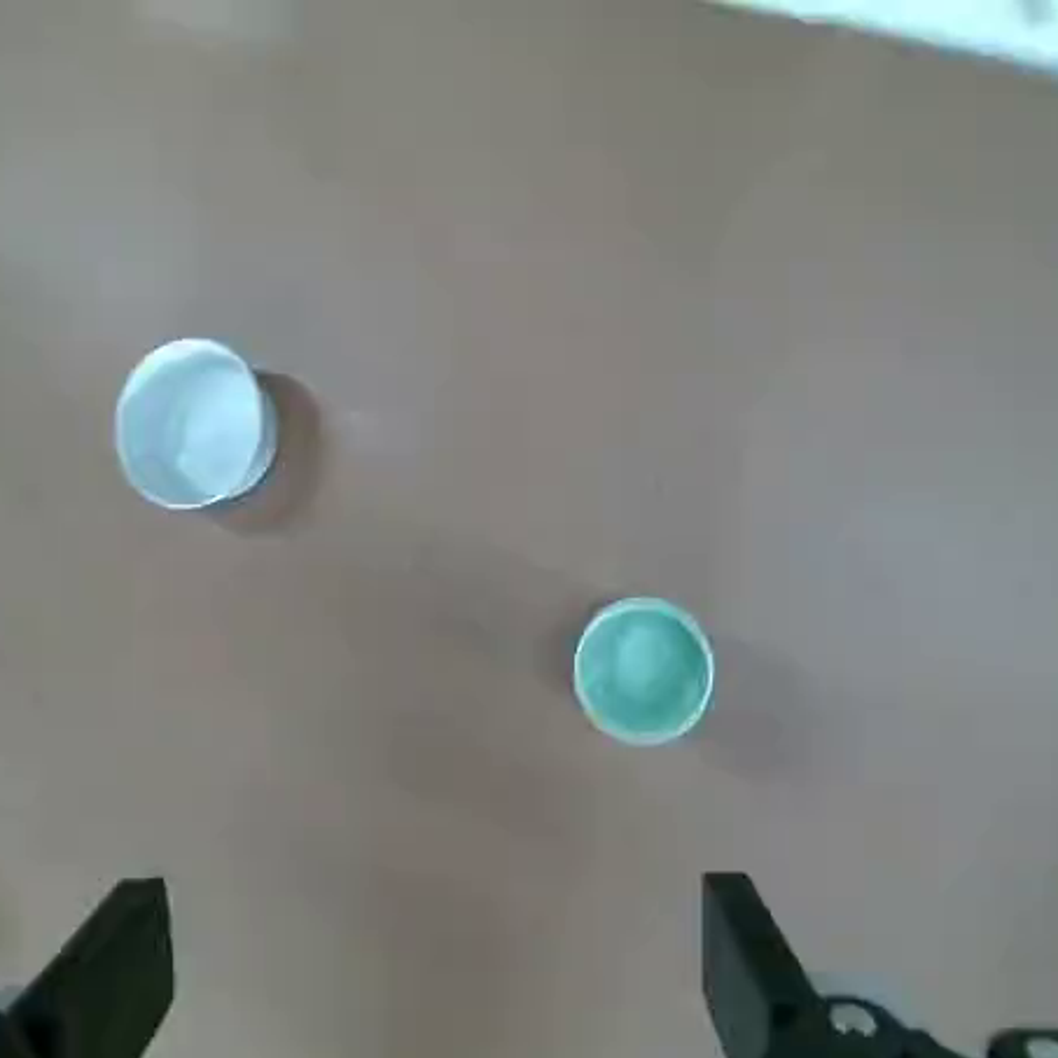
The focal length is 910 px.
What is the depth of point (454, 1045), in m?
0.605
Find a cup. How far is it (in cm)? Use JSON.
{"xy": [643, 669], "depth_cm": 55.8}
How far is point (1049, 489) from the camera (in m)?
0.513
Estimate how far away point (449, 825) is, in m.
0.612
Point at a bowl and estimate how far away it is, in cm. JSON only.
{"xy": [192, 421], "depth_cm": 66.9}
